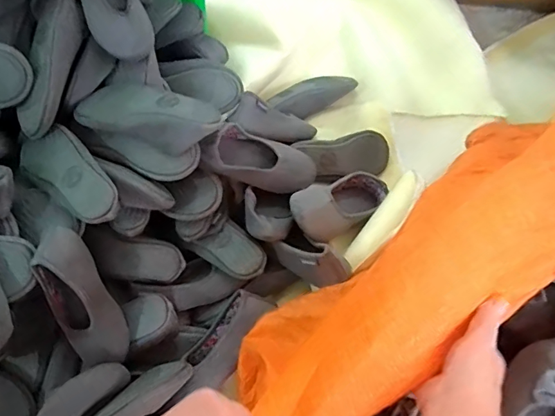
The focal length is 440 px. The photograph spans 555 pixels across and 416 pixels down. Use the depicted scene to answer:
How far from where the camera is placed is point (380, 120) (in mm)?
961

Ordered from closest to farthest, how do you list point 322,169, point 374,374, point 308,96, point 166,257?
point 374,374
point 166,257
point 322,169
point 308,96

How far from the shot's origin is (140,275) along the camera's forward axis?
71.6cm

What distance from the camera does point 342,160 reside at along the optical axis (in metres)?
0.870

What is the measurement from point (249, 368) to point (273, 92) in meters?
0.651

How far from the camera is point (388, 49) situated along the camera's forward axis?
1.017m

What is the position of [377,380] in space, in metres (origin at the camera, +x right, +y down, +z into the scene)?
(0.081, 0.144, 0.388)

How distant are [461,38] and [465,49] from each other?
0.080ft

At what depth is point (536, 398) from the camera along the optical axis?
57.8 cm

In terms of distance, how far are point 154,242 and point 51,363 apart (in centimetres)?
24.9

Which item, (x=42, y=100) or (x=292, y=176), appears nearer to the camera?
(x=42, y=100)

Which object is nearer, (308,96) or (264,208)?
(264,208)

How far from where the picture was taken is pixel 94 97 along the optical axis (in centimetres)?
69.2

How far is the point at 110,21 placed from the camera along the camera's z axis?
0.682m

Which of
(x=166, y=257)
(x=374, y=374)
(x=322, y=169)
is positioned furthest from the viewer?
(x=322, y=169)

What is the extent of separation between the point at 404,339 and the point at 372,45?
0.789 m

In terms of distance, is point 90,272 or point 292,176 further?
point 292,176

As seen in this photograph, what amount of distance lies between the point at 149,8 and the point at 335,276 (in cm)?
55.9

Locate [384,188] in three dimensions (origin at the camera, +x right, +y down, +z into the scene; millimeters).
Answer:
(190, -36, 846)

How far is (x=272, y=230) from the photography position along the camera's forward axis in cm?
71.2

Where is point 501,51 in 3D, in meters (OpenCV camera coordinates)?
(0.523, -0.372, 1.128)

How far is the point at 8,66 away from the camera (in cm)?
63.1

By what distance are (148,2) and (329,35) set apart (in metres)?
0.453
